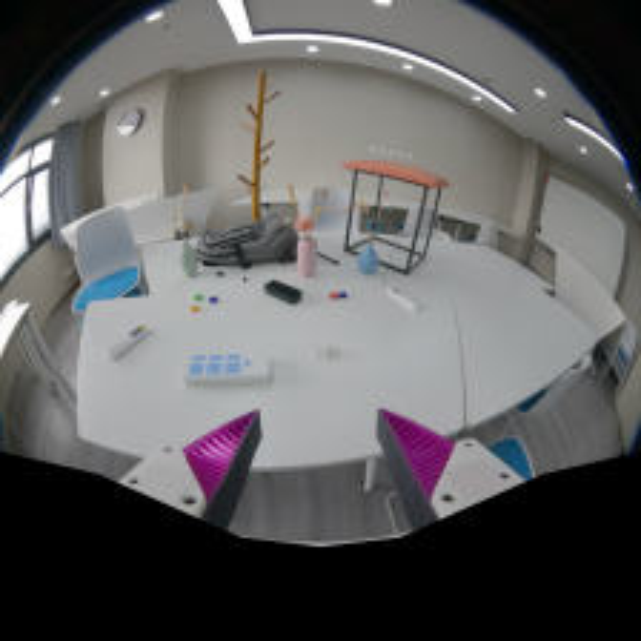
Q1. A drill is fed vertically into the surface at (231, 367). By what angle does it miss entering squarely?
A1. 1°.

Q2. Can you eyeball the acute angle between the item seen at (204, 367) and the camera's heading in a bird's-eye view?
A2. 80°.

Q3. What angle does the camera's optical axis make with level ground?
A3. 37°.

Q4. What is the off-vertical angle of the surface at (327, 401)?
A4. 90°.

